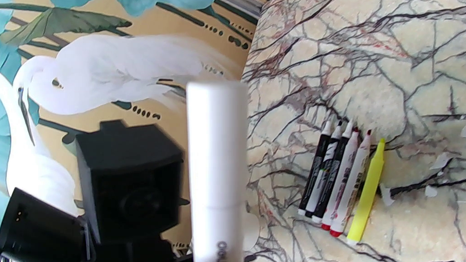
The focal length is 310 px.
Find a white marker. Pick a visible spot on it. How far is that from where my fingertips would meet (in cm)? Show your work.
Where the fingertips would meet: pixel (228, 260), depth: about 9.0 cm
White marker: pixel (215, 105), depth: about 6.9 cm
Forward = object depth - fingertip depth = 6.9 - 9.0 = -2.1 cm
Right of the fingertips: about -0.3 cm
Down from the fingertips: about -4.9 cm
Straight-line distance = sqrt(forward^2 + right^2 + down^2) = sqrt((-2.1)^2 + (-0.3)^2 + (-4.9)^2) = 5.3 cm
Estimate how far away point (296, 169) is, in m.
0.443
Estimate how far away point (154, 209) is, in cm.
12.8
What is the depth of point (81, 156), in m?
0.112
